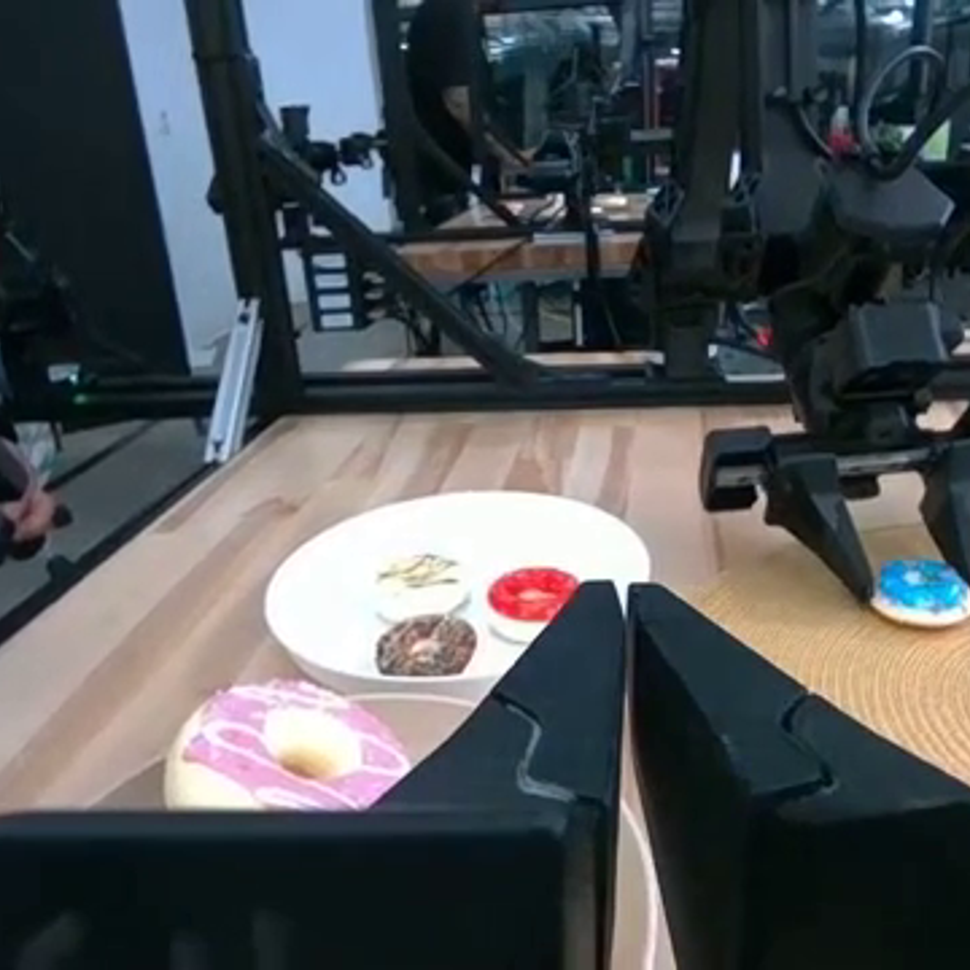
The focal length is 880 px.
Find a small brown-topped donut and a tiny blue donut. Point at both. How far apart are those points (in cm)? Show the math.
Small brown-topped donut: pixel (429, 645), depth ~ 39.7 cm
Tiny blue donut: pixel (920, 583), depth ~ 42.1 cm
Offset in the image plane ~ 23.4 cm
Depth offset = 42.1 - 39.7 = 2.4 cm
Distance = sqrt(offset in the image plane**2 + depth offset**2) = sqrt(23.4**2 + 2.4**2) = 23.5 cm
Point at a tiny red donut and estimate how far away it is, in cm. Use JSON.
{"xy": [532, 591], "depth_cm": 43.3}
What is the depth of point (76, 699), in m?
0.41
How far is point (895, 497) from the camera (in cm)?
55.7
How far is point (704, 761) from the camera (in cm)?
7.1
